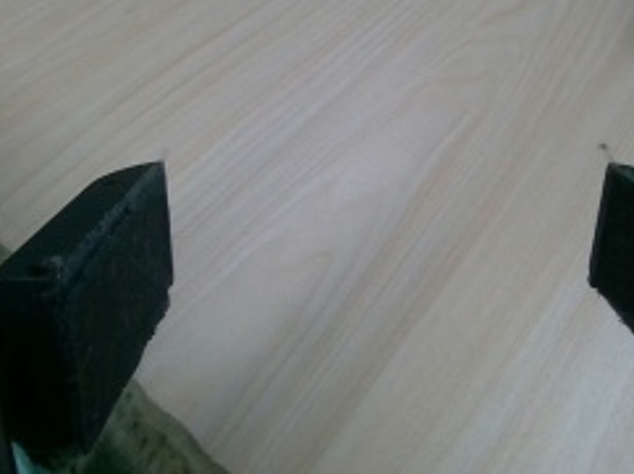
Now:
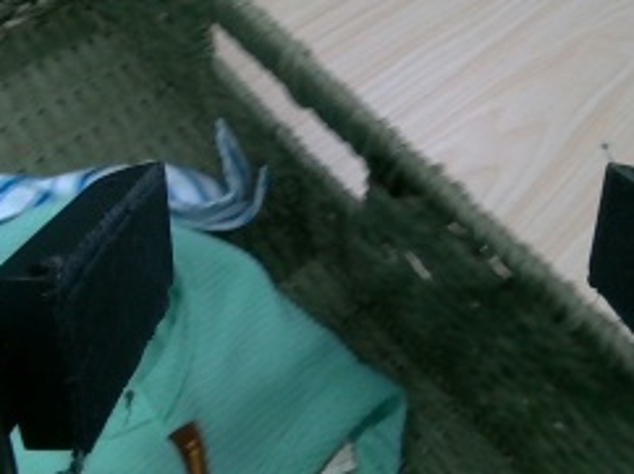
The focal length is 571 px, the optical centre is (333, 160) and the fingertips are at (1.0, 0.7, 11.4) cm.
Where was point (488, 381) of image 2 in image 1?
out of view
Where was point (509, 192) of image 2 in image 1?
[343, 280]
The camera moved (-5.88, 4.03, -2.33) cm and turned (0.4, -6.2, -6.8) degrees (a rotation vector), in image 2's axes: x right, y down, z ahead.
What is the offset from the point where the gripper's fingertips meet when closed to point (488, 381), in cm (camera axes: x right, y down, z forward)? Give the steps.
Match in image 1: out of view, so can't triangulate
Depth ≈ 17.6 cm
Right of the camera = (x - centre x) × depth / focal length = (488 - 333) × 17.6 / 571 = 4.8 cm
Down from the camera = (y - centre y) × depth / focal length = (381 - 160) × 17.6 / 571 = 6.8 cm
Offset = (right, down, depth) - fingertips = (4.8, 6.8, 17.6) - (1.0, 0.7, 11.4) = (3.8, 6.1, 6.2) cm
Would the fingertips close on that exact spot? no
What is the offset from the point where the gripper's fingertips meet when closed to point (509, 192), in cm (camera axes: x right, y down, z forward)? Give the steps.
Match in image 1: (343, 280)
Lens distortion: small
With the camera's turn undone = (343, 280) rotated by (-0.4, 6.2, 6.8) degrees = (390, 289)
Shift in x = 390 - 509 = -119 px
Pixels from centre = 390 - 333 = 57 px
Depth = (focal length × move right - pixels from centre × move ahead) / shift = (571 × (-5.88) - 57 × (-2.33)) / (-119) = (-3357.48 - (-132.81)) / (-119) = -3224.67 / (-119) = 27.1 cm
Right of the camera = (x - centre x) × depth / focal length = (509 - 333) × 27.1 / 571 = 8.4 cm
Down from the camera = (y - centre y) × depth / focal length = (192 - 160) × 27.1 / 571 = 1.5 cm
Offset = (right, down, depth) - fingertips = (8.4, 1.5, 27.1) - (1.0, 0.7, 11.4) = (7.4, 0.8, 15.7) cm
Would the fingertips close on that exact spot? no
